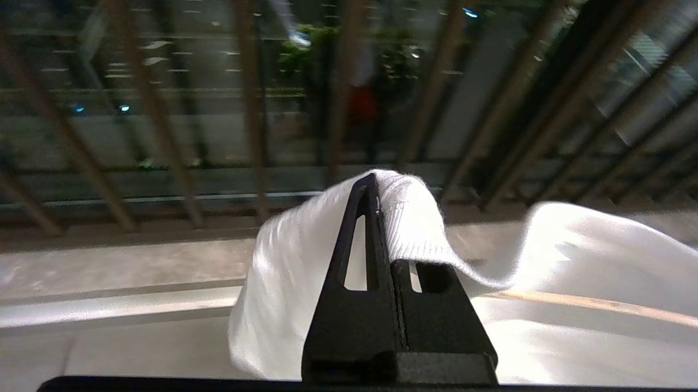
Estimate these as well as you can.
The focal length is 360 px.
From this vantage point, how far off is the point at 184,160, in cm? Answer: approx. 61.7 centimetres
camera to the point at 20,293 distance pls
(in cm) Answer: approx. 66.7 centimetres
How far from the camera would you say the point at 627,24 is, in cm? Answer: approx. 48.1 centimetres
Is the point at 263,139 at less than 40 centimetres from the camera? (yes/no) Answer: no
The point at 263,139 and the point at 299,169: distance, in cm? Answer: approx. 10.8 centimetres
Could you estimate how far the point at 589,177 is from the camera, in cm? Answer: approx. 86.8 centimetres
